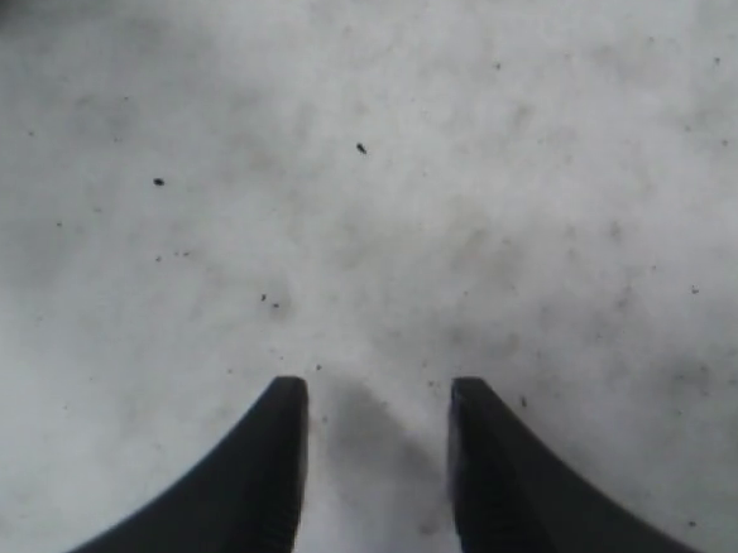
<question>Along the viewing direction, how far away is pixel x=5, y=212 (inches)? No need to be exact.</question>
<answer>Roughly 6 inches.</answer>
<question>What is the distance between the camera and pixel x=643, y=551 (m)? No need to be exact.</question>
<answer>Roughly 0.07 meters.</answer>
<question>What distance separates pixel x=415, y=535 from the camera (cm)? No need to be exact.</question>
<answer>Roughly 15 centimeters.</answer>
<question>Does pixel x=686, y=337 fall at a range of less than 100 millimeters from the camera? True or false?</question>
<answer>False.</answer>
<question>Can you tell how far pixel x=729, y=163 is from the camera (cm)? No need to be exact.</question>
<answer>Roughly 15 centimeters.</answer>
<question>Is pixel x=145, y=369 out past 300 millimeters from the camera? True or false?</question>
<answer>False.</answer>
